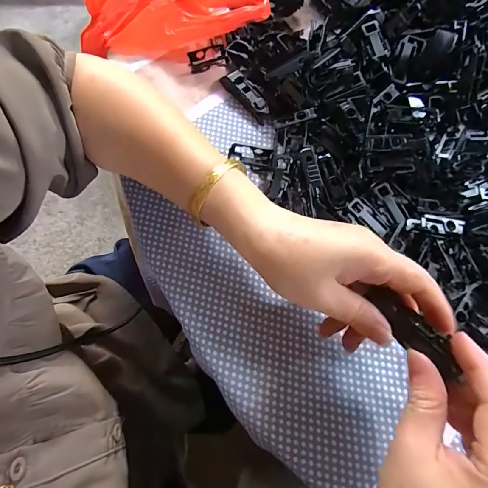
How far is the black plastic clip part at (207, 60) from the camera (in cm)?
34.4
